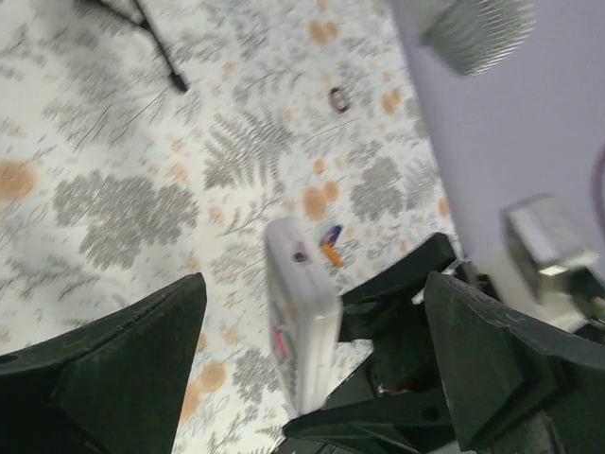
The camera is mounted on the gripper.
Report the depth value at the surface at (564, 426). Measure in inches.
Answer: around 2.6 inches
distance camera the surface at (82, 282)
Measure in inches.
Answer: around 13.7 inches
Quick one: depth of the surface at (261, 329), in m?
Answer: around 0.464 metres
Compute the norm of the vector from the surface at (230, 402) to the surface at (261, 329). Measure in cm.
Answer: around 8.2 centimetres
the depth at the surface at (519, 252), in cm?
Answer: around 19.6 centimetres
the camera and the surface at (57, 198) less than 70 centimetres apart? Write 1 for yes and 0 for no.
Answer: 1
